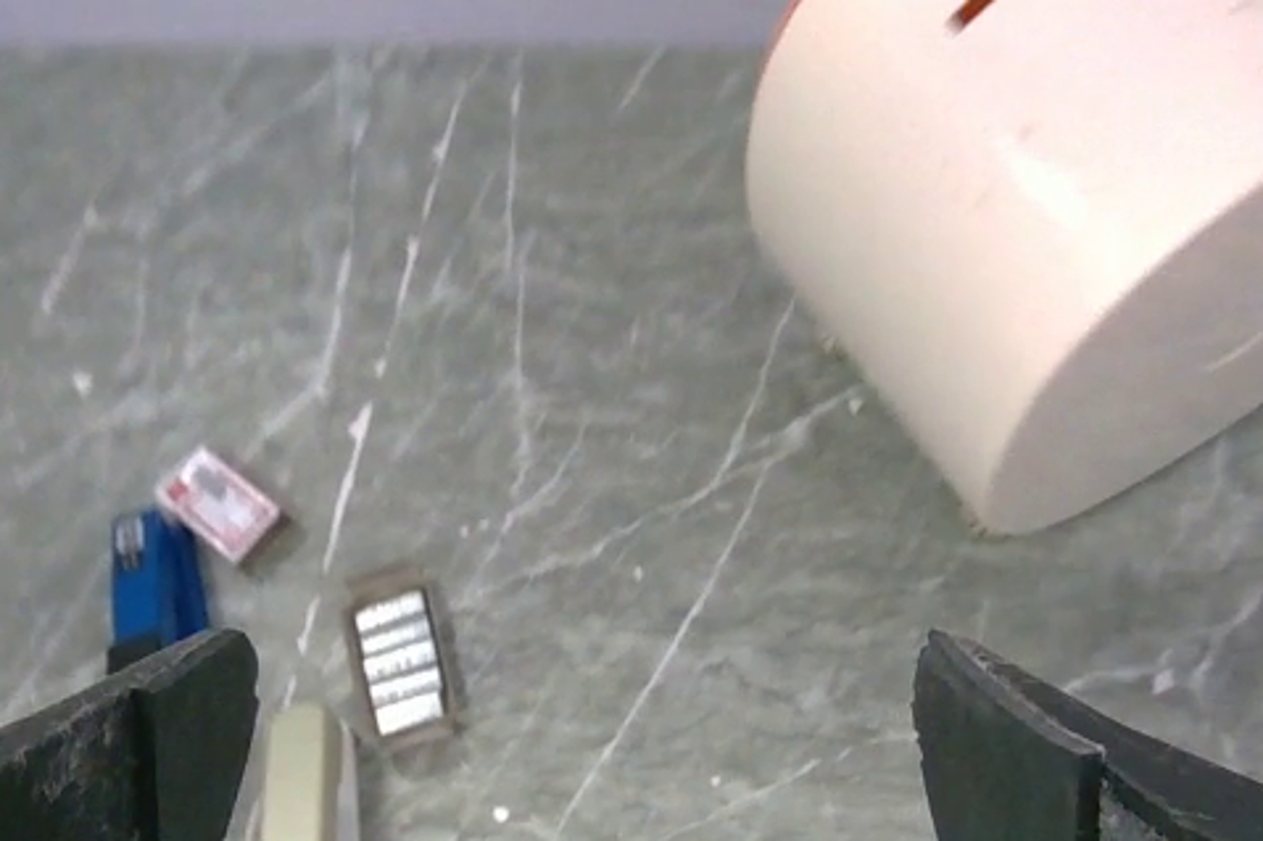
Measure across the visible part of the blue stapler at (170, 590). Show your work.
Actual size: about 4.2 cm
Endpoints: (112, 590), (204, 590)
Apparent size = 204 - 112 = 92 px
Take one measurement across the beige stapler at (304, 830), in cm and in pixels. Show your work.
Actual size: about 4.1 cm
Endpoints: (262, 830), (357, 830)
Apparent size = 357 - 262 = 95 px
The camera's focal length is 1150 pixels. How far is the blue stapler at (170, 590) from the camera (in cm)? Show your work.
Depth = focal length * actual size / apparent size = 1150 * 4.2 / 92 = 52.5 cm
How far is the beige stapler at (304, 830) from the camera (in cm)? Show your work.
Depth = focal length * actual size / apparent size = 1150 * 4.1 / 95 = 49.6 cm
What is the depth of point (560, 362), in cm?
62.1
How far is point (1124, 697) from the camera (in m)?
0.504
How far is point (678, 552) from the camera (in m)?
0.563
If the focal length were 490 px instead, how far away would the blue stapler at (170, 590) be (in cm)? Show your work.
Depth = focal length * actual size / apparent size = 490 * 4.2 / 92 = 22.4 cm
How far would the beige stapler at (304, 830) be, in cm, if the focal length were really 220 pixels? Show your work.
Depth = focal length * actual size / apparent size = 220 * 4.1 / 95 = 9.5 cm
